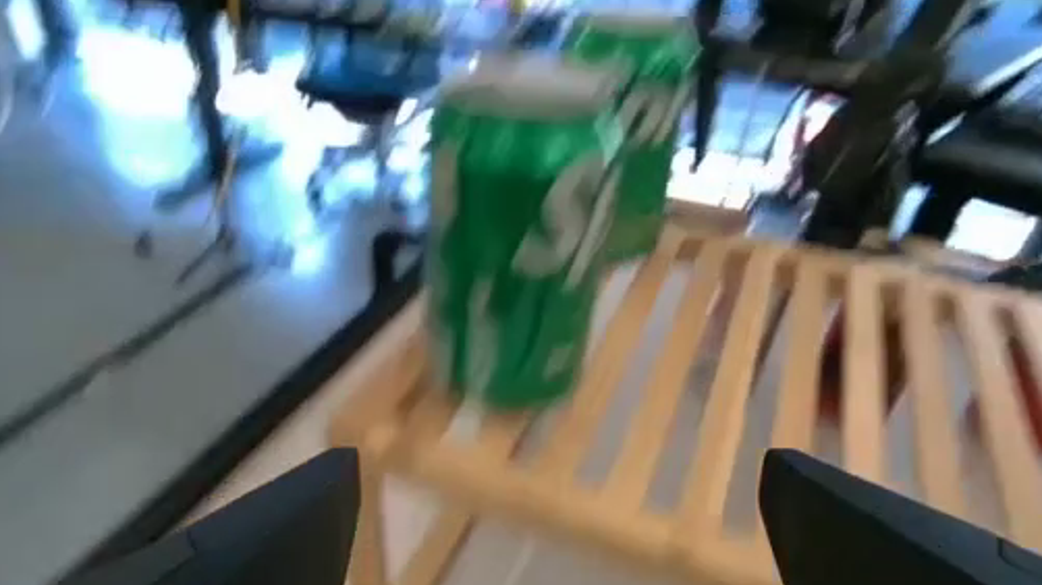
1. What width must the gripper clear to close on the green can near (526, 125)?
5.8 centimeters
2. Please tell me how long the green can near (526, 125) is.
12.4 centimeters
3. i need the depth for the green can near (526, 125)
20.5 centimeters
